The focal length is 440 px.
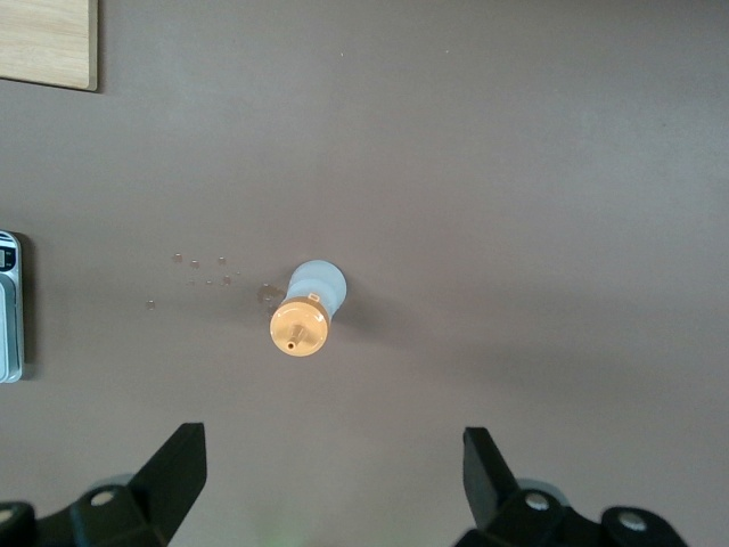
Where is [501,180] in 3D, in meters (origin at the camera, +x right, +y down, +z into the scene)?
(0.159, -0.112, 0.522)

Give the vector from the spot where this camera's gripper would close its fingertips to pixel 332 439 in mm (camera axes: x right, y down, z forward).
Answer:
(-38, 167, 445)

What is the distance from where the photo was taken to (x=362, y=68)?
0.50 metres

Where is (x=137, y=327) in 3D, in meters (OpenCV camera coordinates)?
(-0.305, 0.069, 0.581)

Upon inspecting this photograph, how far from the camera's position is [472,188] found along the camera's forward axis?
1.721ft

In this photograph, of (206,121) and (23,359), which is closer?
(206,121)

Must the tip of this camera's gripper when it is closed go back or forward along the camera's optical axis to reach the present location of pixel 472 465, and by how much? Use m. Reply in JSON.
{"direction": "back", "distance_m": 0.028}

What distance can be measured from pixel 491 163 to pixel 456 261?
12.3 centimetres

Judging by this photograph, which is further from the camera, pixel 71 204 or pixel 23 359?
pixel 23 359

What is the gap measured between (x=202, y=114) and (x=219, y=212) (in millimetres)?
115

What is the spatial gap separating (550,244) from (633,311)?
0.14 metres

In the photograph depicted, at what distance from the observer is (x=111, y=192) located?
1.772 feet

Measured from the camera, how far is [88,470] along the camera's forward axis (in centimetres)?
63.4

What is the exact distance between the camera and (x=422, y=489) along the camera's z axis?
0.62m

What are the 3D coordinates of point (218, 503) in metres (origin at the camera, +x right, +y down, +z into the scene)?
(-0.219, 0.334, 0.641)

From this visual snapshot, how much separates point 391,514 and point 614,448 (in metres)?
0.33

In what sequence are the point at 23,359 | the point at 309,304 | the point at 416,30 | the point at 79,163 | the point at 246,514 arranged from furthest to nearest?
the point at 246,514, the point at 23,359, the point at 79,163, the point at 416,30, the point at 309,304

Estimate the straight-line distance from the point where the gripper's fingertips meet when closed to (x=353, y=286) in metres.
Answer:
0.40

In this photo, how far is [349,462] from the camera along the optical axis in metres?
0.62

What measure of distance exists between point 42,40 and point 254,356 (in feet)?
1.43

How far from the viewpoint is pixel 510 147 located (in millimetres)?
513

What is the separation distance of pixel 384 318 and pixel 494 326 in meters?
0.14

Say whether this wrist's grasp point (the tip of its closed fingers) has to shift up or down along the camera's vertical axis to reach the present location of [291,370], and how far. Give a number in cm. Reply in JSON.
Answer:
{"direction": "down", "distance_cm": 6.8}

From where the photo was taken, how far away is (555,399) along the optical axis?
58.4cm

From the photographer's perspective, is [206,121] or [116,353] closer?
[206,121]

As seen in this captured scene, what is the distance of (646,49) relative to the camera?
19.07 inches

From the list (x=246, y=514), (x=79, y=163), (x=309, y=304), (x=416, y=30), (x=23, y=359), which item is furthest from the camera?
(x=246, y=514)
